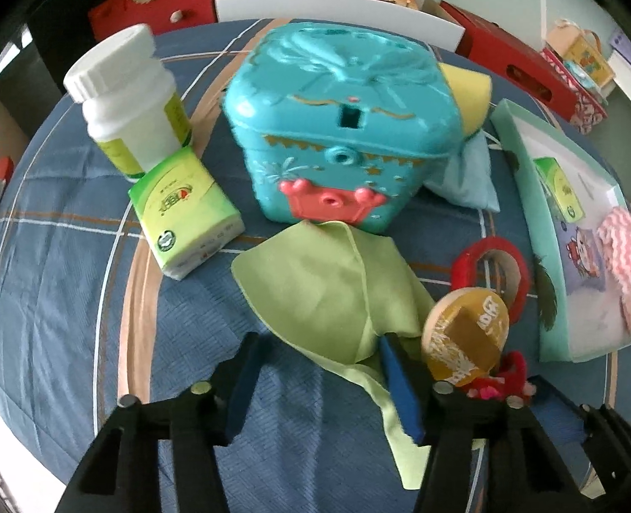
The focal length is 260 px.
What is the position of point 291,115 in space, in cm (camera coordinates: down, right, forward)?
(-3.9, -0.7, 6.4)

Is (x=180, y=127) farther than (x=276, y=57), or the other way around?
(x=180, y=127)

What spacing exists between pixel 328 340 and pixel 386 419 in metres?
0.048

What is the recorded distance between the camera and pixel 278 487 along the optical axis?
91 millimetres

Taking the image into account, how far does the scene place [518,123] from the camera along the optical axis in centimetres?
17.4

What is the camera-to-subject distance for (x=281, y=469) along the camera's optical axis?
9.5 cm

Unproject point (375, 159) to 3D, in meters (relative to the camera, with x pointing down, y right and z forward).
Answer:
(-0.030, 0.018, 0.074)

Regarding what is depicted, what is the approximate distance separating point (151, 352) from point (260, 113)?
0.124 m

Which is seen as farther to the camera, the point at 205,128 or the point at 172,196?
the point at 205,128

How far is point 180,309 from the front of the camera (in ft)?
0.392

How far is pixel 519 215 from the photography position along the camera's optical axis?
6.02 inches

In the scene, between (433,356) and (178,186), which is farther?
(178,186)

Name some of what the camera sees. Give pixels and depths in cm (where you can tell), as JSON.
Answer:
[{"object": "teal toy chest", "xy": [341, 121], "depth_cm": 6.5}, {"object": "white bottle", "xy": [125, 99]}, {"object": "light green cloth", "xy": [332, 286], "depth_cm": 12.5}]

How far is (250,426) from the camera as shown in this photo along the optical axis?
10.2cm

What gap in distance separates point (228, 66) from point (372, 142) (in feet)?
0.717

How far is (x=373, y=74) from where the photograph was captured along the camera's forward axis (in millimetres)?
66

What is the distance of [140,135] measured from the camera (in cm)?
10.5

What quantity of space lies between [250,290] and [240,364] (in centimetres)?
3.9
